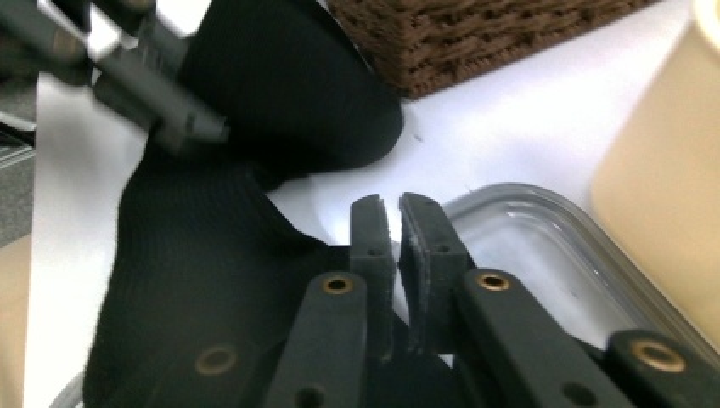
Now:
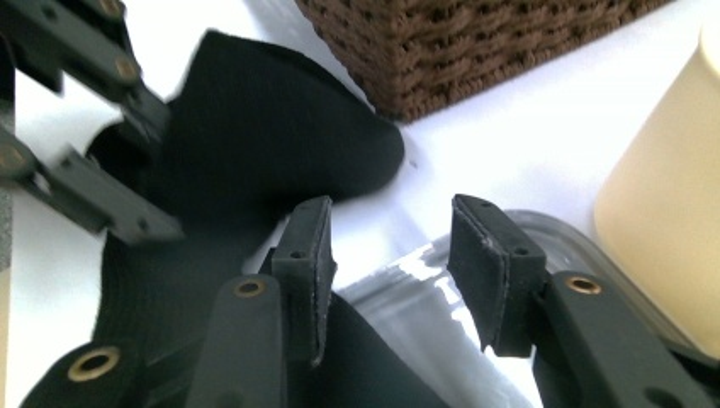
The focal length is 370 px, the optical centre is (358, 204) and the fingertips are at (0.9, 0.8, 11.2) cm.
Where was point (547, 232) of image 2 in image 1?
[546, 204]
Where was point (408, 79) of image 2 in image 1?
[416, 54]
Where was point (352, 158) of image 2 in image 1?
[357, 129]
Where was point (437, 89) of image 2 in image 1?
[444, 66]
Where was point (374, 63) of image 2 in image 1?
[383, 38]
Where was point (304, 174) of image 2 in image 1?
[313, 128]
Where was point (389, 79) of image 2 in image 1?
[398, 53]
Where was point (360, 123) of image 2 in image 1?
[367, 91]
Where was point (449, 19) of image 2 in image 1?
out of view
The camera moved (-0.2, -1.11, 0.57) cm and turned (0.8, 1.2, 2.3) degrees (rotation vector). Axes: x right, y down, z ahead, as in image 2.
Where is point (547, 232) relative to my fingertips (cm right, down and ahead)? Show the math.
In image 1: (546, 204)
Lens distortion: small
Without the rotation = (546, 204) rotated by (-0.8, -1.2, -2.3) degrees = (536, 202)
Shift in y = 202 - 232 = -30 px
Pixels from centre = 202 - 204 = -2 px
Depth = (focal length * move down - pixels from centre * move ahead) / shift = (370 * (-1.11) - (-2) * 0.57) / (-30) = (-410.7 - (-1.14)) / (-30) = -409.56 / (-30) = 13.7 cm
Right of the camera = (x - centre x) * depth / focal length = (547 - 358) * 13.7 / 370 = 7.0 cm
Down from the camera = (y - centre y) * depth / focal length = (232 - 204) * 13.7 / 370 = 1.0 cm
From the fingertips = (right, down, depth) - fingertips = (7.0, 1.0, 13.7) - (0.9, 0.8, 11.2) = (6.1, 0.2, 2.5) cm
Between the fingers? no
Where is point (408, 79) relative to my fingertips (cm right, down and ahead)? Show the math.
In image 1: (416, 54)
Lens distortion: small
Without the rotation = (416, 54) rotated by (-0.8, -1.2, -2.3) degrees = (402, 58)
Shift in y = 58 - 79 = -21 px
Pixels from centre = 58 - 204 = -146 px
Depth = (focal length * move down - pixels from centre * move ahead) / shift = (370 * (-1.11) - (-146) * 0.57) / (-21) = (-410.7 - (-83.22)) / (-21) = -327.48 / (-21) = 15.6 cm
Right of the camera = (x - centre x) * depth / focal length = (408 - 358) * 15.6 / 370 = 2.1 cm
Down from the camera = (y - centre y) * depth / focal length = (79 - 204) * 15.6 / 370 = -5.3 cm
From the fingertips = (right, down, depth) - fingertips = (2.1, -5.3, 15.6) - (0.9, 0.8, 11.2) = (1.2, -6.1, 4.4) cm
Between the fingers? no
